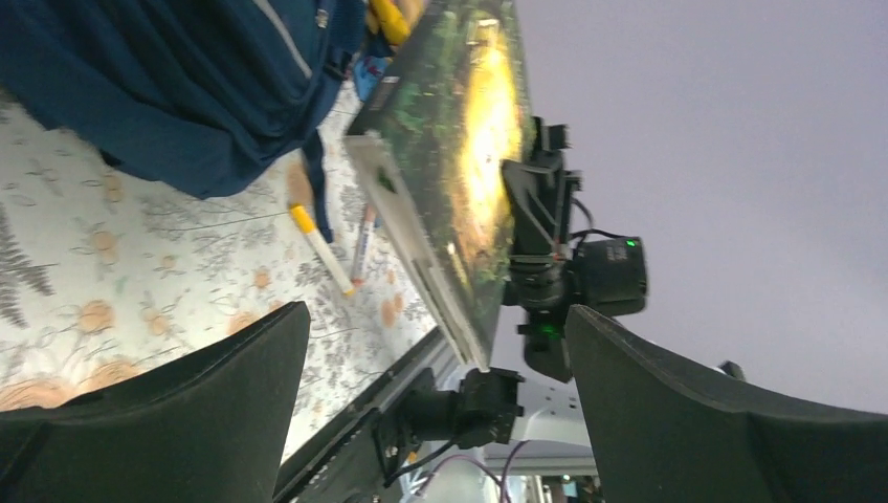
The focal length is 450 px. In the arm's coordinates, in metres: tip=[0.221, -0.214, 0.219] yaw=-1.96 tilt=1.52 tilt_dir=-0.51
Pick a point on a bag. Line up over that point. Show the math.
Bag: pixel (193, 84)
Spot straight below the gripper: (27, 379)
Gap right in the image: about -0.034 m, after correcting for the viewing angle (in raw pixels, the point is right of the landing spot)
Gap up in the image: about 0.140 m
Image right, in the arm's axes = (cos(yaw), sin(yaw)) = (cos(-1.96), sin(-1.96)) = (-0.379, -0.925)
Image up, in the arm's axes = (-sin(yaw), cos(yaw)) = (0.925, -0.379)
Move = gap right * image right + gap up * image up = -0.034 * (-0.379, -0.925) + 0.140 * (0.925, -0.379) = (0.142, -0.022) m
Target = tip + move = (0.221, -0.214) + (0.142, -0.022) = (0.363, -0.236) m
Length of the move = sqrt(0.142^2 + (-0.022)^2) = 0.144 m
Lined up already (within 0.02 m)? 0.144 >= 0.02, so no
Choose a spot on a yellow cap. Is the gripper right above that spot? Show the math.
Yellow cap: pixel (301, 215)
Spot straight below the gripper: (27, 379)
Gap right in the image: about 0.146 m
Gap up in the image: about 0.203 m
Image right, in the arm's axes = (cos(yaw), sin(yaw)) = (cos(-1.96), sin(-1.96)) = (-0.379, -0.925)
Image up, in the arm's axes = (-sin(yaw), cos(yaw)) = (0.925, -0.379)
Move = gap right * image right + gap up * image up = 0.146 * (-0.379, -0.925) + 0.203 * (0.925, -0.379) = (0.132, -0.212) m
Target = tip + move = (0.221, -0.214) + (0.132, -0.212) = (0.353, -0.426) m
Length of the move = sqrt(0.132^2 + (-0.212)^2) = 0.250 m
Lined up (within 0.02 m)? 0.250 >= 0.02, so no
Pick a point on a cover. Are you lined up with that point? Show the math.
Cover: pixel (442, 125)
Spot straight below the gripper: (27, 379)
Gap right in the image: about -0.010 m, after correcting for the viewing angle (in raw pixels, the point is right of the landing spot)
Gap up in the image: about 0.078 m
Image right, in the arm's axes = (cos(yaw), sin(yaw)) = (cos(-1.96), sin(-1.96)) = (-0.379, -0.925)
Image up, in the arm's axes = (-sin(yaw), cos(yaw)) = (0.925, -0.379)
Move = gap right * image right + gap up * image up = -0.010 * (-0.379, -0.925) + 0.078 * (0.925, -0.379) = (0.076, -0.020) m
Target = tip + move = (0.221, -0.214) + (0.076, -0.020) = (0.297, -0.234) m
Length of the move = sqrt(0.076^2 + (-0.020)^2) = 0.079 m
Lined up (within 0.02 m)? 0.079 >= 0.02, so no
